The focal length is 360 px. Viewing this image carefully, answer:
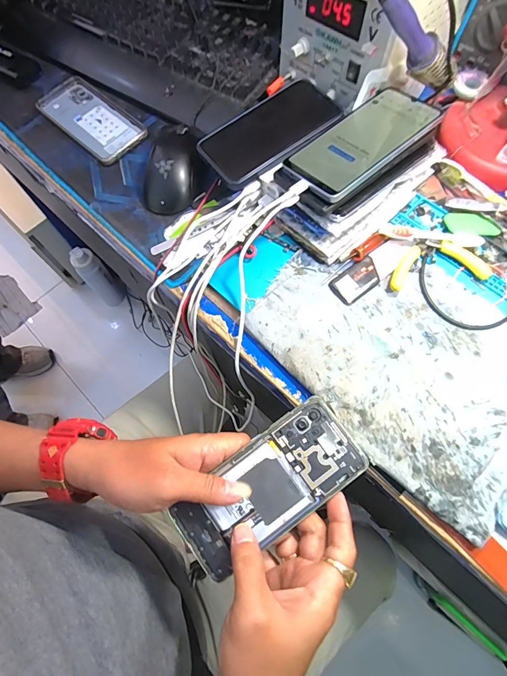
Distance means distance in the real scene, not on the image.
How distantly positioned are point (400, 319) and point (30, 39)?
2.328 feet

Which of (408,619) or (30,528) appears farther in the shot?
(408,619)

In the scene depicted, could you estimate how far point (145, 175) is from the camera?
0.455m

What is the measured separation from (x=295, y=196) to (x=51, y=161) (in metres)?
0.356

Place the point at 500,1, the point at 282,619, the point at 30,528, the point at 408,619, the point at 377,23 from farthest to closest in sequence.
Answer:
the point at 408,619, the point at 500,1, the point at 377,23, the point at 30,528, the point at 282,619

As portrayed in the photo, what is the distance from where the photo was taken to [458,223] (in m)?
0.404

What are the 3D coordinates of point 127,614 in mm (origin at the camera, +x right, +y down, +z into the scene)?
(-109, 240, 295)

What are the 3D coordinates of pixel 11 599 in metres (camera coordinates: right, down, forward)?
(-0.167, 0.180, 0.234)

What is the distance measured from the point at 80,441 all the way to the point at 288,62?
0.503 m

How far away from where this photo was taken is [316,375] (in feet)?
1.138

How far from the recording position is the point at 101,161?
0.478m

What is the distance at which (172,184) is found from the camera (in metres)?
0.433

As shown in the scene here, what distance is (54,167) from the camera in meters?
0.487

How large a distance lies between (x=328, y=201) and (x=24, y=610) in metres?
0.414

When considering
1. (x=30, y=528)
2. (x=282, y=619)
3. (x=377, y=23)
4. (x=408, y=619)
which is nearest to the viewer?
(x=282, y=619)

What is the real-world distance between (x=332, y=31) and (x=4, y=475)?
55.6 centimetres

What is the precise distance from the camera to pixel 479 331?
35.8 centimetres

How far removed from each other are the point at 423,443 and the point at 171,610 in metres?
0.290

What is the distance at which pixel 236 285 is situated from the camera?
1.304 ft

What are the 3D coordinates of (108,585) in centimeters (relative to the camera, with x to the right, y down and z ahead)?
(-12.6, 21.6, 29.8)

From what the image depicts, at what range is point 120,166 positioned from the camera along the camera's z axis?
47.4 cm

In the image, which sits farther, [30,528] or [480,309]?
[480,309]

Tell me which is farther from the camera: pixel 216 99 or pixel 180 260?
pixel 216 99
